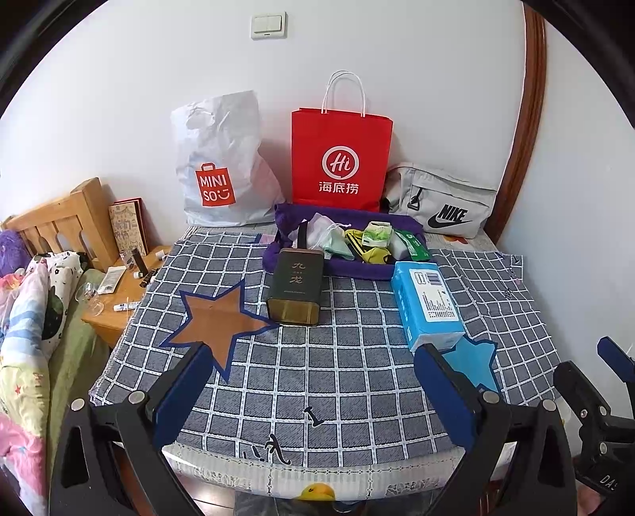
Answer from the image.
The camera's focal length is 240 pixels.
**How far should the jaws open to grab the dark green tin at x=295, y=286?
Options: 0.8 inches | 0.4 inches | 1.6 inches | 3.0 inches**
3.0 inches

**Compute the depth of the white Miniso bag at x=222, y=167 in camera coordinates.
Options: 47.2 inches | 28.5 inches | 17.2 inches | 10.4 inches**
17.2 inches

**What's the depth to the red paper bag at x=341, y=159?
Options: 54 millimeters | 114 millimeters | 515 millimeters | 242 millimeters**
515 millimeters

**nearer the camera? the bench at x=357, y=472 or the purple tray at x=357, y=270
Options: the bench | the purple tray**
the bench

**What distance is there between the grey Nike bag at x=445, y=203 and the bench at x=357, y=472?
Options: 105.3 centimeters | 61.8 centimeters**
61.8 centimeters

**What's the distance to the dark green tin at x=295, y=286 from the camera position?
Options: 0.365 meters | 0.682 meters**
0.365 meters

